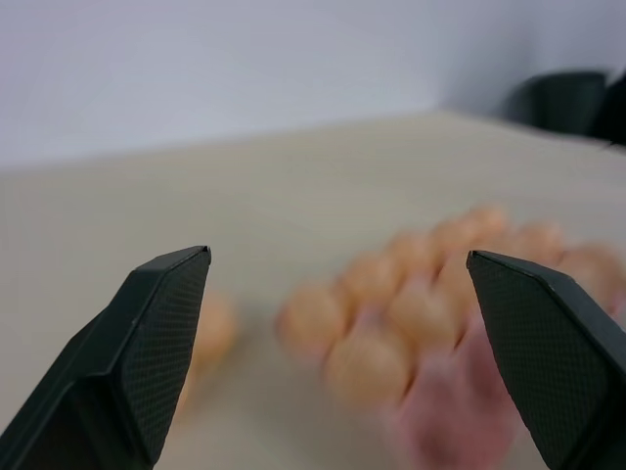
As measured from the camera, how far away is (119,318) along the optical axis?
6.5 centimetres

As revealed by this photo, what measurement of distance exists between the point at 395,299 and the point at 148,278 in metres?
0.18

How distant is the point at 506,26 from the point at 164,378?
100.0 cm

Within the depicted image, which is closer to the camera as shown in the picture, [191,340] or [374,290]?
[191,340]

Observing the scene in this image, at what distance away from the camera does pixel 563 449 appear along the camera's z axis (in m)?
0.07

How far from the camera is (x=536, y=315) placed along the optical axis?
7.4 cm

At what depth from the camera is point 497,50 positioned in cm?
84.4

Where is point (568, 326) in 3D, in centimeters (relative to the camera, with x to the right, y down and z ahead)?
(4.4, 1.6, 6.6)

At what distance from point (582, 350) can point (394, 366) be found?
4.98 inches

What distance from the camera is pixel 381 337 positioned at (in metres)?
0.20

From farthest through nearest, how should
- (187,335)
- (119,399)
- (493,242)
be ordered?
(493,242)
(187,335)
(119,399)

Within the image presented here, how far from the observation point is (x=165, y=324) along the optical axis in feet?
0.24

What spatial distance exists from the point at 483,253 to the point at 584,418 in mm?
47

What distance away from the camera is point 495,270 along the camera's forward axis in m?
0.09

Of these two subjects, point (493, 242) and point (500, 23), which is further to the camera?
point (500, 23)

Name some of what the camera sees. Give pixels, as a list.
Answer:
- carton [460, 421]
- loose egg [210, 327]

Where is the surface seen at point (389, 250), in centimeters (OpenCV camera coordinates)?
(5.4, 0.9, 27.1)

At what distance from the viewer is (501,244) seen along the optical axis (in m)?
0.28
